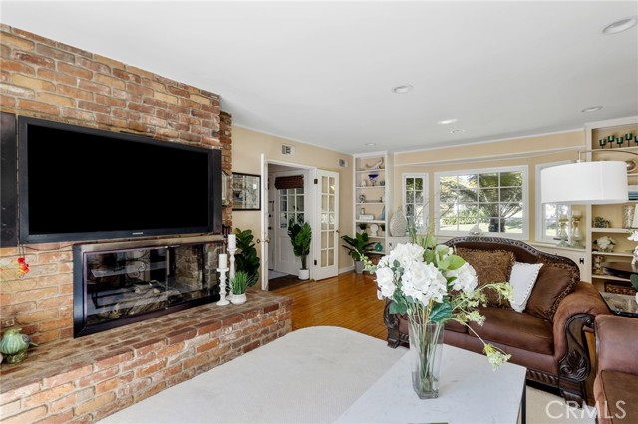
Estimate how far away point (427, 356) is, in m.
1.328
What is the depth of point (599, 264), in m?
3.920
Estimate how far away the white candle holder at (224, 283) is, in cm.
275.8
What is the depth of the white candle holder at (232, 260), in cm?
289.6
